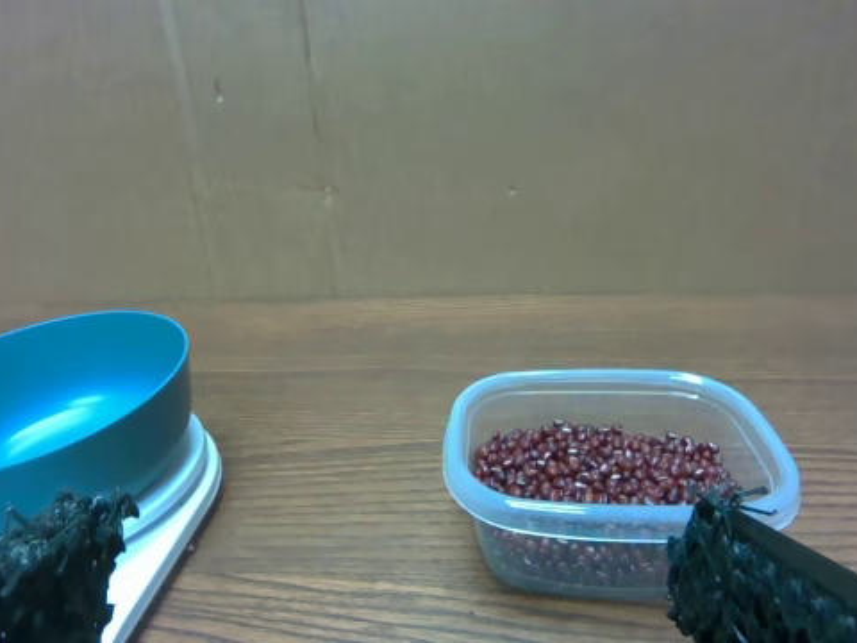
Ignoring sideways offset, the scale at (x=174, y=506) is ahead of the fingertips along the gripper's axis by 18 centimetres.
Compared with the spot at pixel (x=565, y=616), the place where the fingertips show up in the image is higher.
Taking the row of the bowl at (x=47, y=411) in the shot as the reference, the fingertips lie below it.
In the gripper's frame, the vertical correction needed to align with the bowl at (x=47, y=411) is 15 centimetres down.
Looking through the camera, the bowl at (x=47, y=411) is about 39 centimetres away.
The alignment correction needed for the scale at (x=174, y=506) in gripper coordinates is 13 centimetres to the left and 16 centimetres down.
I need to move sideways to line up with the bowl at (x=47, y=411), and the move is 24 centimetres to the left.
